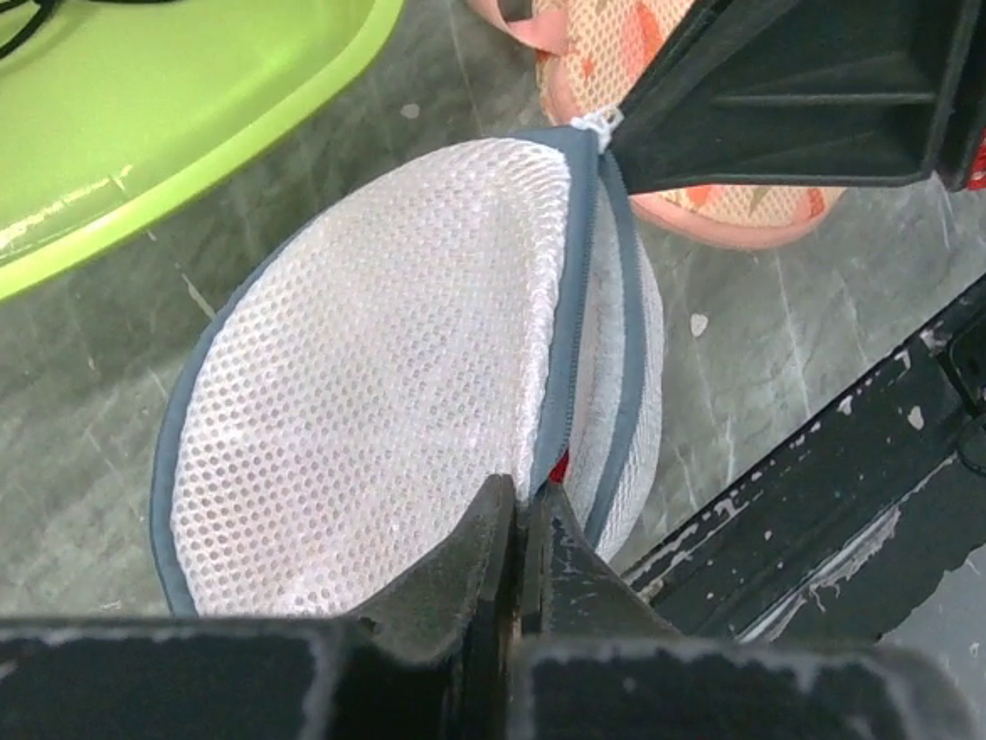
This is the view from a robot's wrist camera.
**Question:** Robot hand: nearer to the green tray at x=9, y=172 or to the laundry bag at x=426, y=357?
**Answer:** the laundry bag

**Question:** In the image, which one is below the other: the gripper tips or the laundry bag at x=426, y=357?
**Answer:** the gripper tips

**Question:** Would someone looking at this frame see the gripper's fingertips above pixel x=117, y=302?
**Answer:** no

